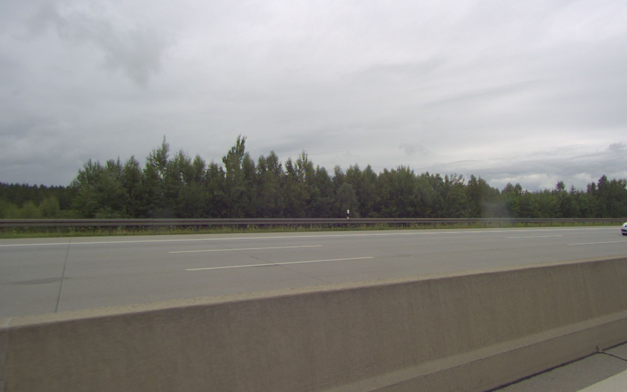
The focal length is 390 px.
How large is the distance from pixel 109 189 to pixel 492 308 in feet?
170

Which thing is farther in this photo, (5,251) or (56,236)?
(56,236)

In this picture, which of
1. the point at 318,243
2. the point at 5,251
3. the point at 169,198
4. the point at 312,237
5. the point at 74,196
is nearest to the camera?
the point at 5,251

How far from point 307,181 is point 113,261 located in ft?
196

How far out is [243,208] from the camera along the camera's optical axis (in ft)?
185

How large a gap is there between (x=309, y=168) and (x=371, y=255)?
56.9 m

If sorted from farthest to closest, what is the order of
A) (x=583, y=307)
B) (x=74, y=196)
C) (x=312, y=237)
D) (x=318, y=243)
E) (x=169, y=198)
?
(x=169, y=198)
(x=74, y=196)
(x=312, y=237)
(x=318, y=243)
(x=583, y=307)

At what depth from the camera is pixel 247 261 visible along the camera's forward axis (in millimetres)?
10592

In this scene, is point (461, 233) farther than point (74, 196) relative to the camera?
No

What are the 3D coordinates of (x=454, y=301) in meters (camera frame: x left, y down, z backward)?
(-1.17, 0.84, -3.19)

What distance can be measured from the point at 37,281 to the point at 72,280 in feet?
2.06

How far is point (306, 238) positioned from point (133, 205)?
40.1m

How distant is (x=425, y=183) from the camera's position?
75530mm

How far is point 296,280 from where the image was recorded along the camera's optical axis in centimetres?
835

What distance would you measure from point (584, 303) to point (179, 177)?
55.1m

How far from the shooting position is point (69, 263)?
9.60 meters

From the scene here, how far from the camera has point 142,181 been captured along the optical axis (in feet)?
166

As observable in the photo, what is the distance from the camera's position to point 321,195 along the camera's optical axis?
65.2m

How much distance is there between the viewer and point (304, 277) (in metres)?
8.50

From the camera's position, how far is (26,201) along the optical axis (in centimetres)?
6321

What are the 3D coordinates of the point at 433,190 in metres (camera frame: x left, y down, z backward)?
(-23.57, -1.12, -76.04)

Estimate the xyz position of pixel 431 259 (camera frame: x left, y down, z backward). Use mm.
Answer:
(-3594, 1866, -11700)

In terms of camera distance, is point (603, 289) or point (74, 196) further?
point (74, 196)
